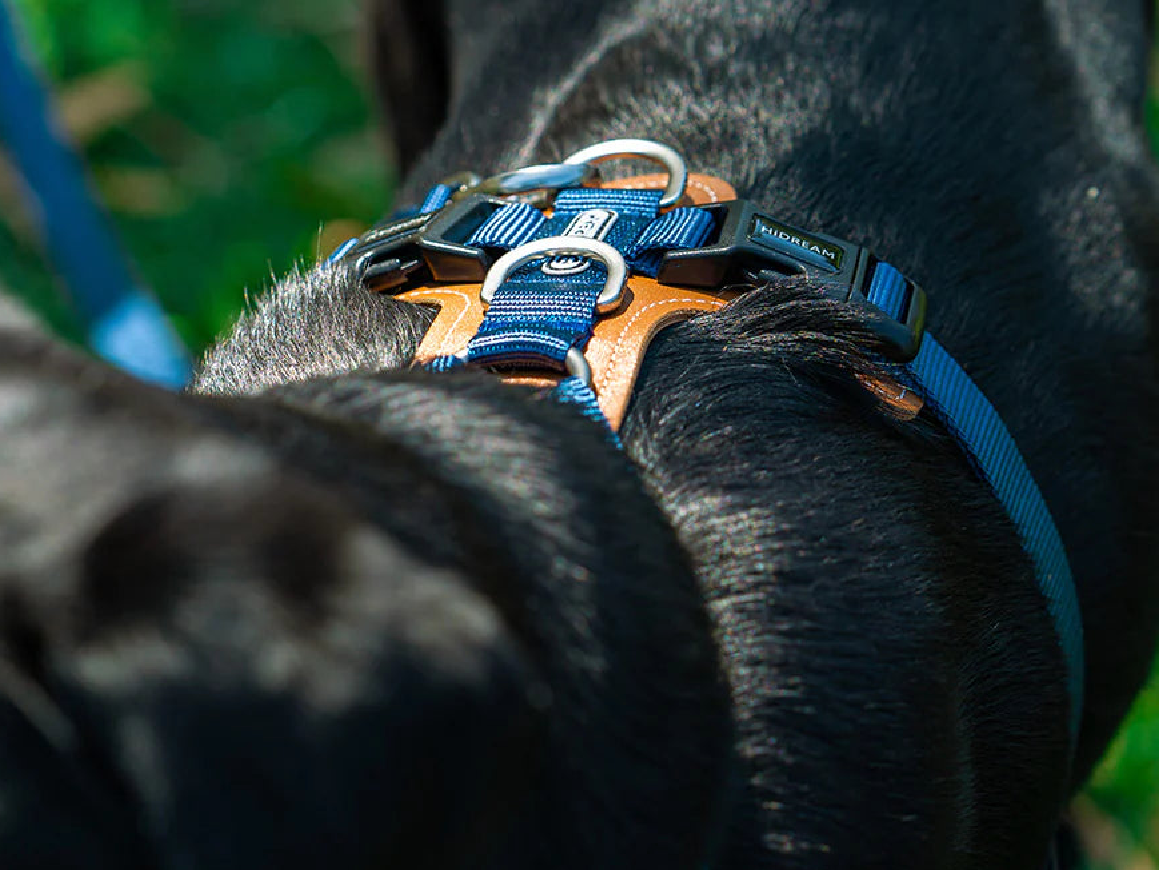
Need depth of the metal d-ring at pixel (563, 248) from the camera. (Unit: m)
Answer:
The camera is 0.772 metres from the metal d-ring at pixel (563, 248).
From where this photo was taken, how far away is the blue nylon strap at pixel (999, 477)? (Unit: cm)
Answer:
Depth: 81.0 centimetres.
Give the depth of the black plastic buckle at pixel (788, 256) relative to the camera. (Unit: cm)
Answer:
Estimated at 78.1 centimetres.
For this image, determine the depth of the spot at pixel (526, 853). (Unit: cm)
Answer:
64.4 centimetres.
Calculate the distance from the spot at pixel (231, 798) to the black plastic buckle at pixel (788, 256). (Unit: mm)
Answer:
Around 266 millimetres.
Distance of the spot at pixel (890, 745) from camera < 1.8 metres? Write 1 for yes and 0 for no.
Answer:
1
